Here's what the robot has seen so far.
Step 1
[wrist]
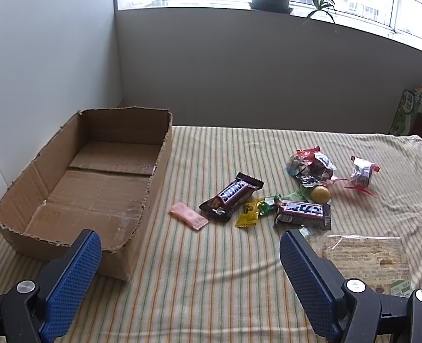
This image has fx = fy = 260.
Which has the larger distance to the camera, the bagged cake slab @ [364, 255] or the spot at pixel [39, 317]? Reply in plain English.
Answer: Of the bagged cake slab @ [364, 255] and the spot at pixel [39, 317], the more distant from the viewpoint is the bagged cake slab @ [364, 255].
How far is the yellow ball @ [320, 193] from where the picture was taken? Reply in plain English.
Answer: In camera coordinates, the yellow ball @ [320, 193] has a depth of 0.337m.
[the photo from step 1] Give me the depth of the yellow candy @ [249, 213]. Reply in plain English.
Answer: The z-distance from the camera to the yellow candy @ [249, 213] is 0.312m.
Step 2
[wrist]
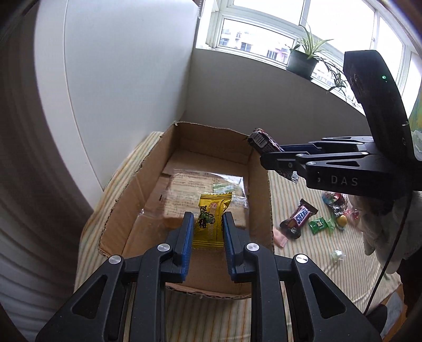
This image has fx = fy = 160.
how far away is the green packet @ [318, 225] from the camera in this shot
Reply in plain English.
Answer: Judging by eye, the green packet @ [318, 225] is 0.239m from the camera.
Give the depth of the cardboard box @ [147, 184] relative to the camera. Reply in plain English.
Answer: From the viewpoint of this photo, the cardboard box @ [147, 184] is 0.223m away.
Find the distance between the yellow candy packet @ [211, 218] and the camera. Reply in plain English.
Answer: The z-distance from the camera to the yellow candy packet @ [211, 218] is 0.116m.
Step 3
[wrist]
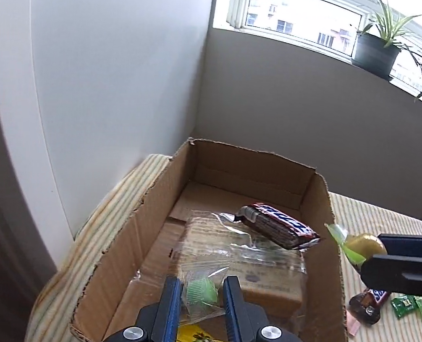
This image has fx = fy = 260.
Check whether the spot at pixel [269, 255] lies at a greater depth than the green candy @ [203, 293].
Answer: yes
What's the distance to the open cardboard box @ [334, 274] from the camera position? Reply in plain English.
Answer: The distance from the camera to the open cardboard box @ [334, 274] is 0.174m.
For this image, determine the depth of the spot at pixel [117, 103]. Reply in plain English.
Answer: The camera is separated from the spot at pixel [117, 103] by 0.266m.
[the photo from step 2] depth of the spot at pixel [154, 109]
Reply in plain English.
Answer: The z-distance from the camera to the spot at pixel [154, 109] is 0.362m.
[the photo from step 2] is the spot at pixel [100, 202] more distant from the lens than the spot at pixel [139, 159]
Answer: no
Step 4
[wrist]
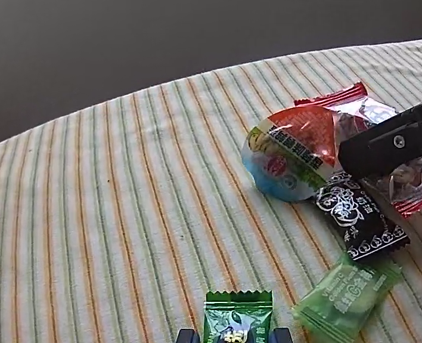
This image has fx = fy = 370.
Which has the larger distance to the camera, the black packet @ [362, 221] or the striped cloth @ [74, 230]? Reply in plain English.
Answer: Between the black packet @ [362, 221] and the striped cloth @ [74, 230], the object deeper in the scene is the striped cloth.
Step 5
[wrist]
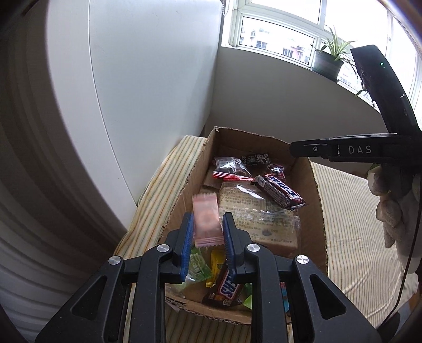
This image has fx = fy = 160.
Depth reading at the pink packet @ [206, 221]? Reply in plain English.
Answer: In this image, the depth of the pink packet @ [206, 221] is roughly 0.123m.
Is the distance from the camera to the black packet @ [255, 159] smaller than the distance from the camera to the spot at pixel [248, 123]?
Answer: yes
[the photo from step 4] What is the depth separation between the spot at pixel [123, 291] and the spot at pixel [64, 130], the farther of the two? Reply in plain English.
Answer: The distance from the camera to the spot at pixel [64, 130] exceeds that to the spot at pixel [123, 291] by 0.085m.
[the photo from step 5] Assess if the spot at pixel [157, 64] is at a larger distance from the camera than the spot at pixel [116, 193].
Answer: yes
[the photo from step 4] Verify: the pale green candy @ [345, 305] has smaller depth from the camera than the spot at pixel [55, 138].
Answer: yes
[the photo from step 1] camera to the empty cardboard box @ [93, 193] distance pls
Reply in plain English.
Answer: Seen from the camera, the empty cardboard box @ [93, 193] lies at a depth of 0.331m.
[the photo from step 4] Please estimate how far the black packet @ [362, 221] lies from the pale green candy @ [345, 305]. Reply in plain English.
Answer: The direct distance between the black packet @ [362, 221] and the pale green candy @ [345, 305] works out to 0.038m.
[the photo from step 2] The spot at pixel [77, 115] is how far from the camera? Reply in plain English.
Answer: The camera is separated from the spot at pixel [77, 115] by 0.125m.
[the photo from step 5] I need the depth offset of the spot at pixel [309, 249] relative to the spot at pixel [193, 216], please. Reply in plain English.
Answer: From the camera, the spot at pixel [309, 249] is more distant than the spot at pixel [193, 216] by 0.028m.
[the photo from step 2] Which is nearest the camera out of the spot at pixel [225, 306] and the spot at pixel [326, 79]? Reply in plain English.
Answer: The spot at pixel [225, 306] and the spot at pixel [326, 79] differ in depth, and the closer of them is the spot at pixel [225, 306].
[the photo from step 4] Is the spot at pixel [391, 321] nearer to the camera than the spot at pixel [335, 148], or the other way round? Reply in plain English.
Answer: Looking at the spot at pixel [335, 148] and the spot at pixel [391, 321], what sits nearer the lens is the spot at pixel [391, 321].
